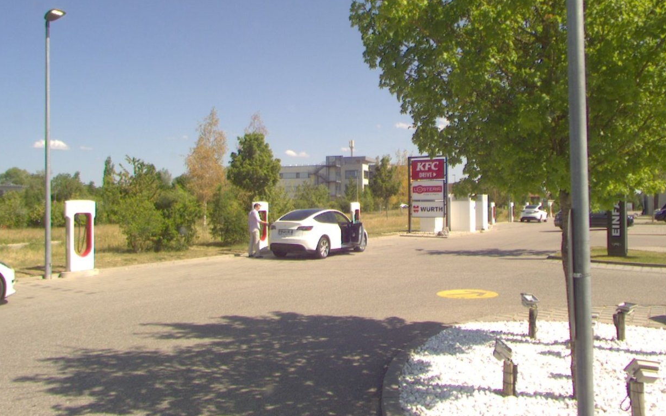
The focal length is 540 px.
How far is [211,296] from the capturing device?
10.0 meters

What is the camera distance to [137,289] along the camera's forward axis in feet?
37.1

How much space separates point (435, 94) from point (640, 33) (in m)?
1.29

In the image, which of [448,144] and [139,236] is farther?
[139,236]

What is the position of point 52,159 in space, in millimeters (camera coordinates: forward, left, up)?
(13099, 6747, 1130)

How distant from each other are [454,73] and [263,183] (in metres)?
26.2

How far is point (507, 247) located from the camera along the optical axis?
20.5 meters

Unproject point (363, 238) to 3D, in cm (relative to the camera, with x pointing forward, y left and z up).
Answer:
(1901, -108, -106)

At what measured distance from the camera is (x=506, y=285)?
1027cm

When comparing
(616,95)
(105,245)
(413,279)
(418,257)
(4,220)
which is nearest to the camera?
(616,95)

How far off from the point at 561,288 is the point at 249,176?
2092 cm

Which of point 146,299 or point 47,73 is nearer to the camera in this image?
point 146,299

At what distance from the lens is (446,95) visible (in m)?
3.71

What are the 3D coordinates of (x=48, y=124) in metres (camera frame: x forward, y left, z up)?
(12.96, 6.78, 1.92)

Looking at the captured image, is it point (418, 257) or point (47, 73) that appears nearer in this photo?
point (47, 73)

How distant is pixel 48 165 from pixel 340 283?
24.8ft

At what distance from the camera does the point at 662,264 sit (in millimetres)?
13123

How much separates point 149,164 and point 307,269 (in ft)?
108

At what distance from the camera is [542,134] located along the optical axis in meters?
3.11

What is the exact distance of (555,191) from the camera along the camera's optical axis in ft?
11.3

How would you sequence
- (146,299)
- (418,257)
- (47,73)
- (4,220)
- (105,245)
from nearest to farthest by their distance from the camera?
(146,299), (47,73), (418,257), (105,245), (4,220)

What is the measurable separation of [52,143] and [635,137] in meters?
13.1

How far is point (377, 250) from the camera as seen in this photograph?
21.3 metres
